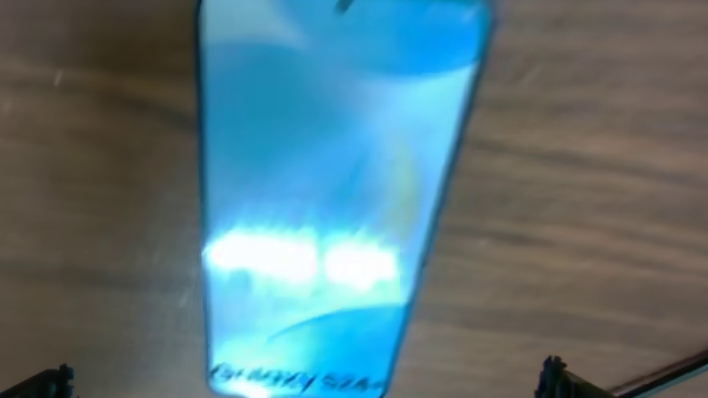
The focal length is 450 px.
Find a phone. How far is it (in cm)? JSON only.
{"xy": [339, 67], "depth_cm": 12.0}
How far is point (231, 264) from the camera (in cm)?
15.6
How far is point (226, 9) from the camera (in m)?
0.113
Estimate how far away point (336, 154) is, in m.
0.133
